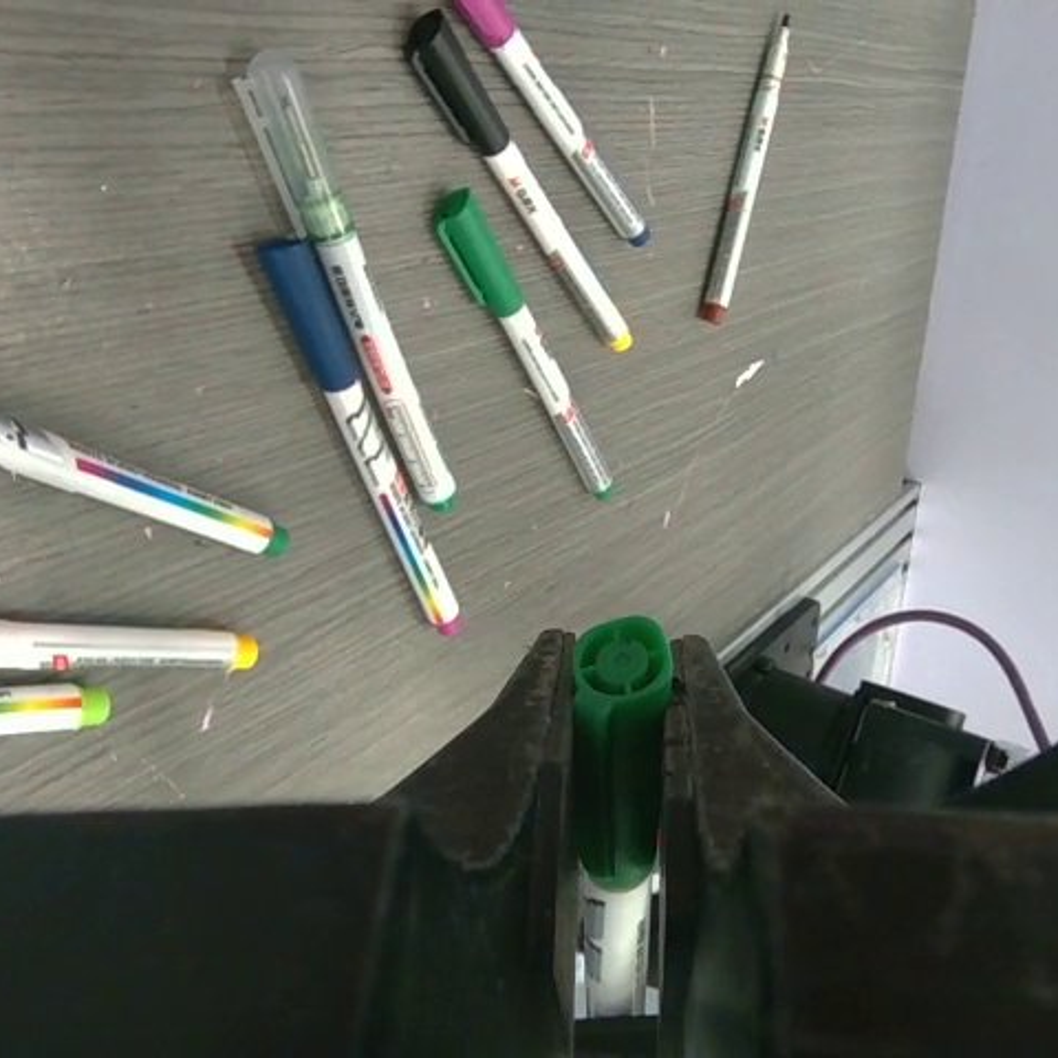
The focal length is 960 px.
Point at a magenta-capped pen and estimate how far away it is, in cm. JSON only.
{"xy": [541, 82], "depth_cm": 28.6}
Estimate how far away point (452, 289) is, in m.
0.29
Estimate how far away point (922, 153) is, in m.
0.59
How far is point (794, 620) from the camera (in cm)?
59.5
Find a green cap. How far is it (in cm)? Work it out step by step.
Pixel: (461, 230)
Edge pixels: (446, 197), (506, 315)
Apparent span = sqrt((506 - 446)^2 + (315 - 197)^2) = 132 px
Physical span: about 4.0 cm
Depth = focal length * physical span / apparent span = 960 * 4.0 / 132 = 29.1 cm
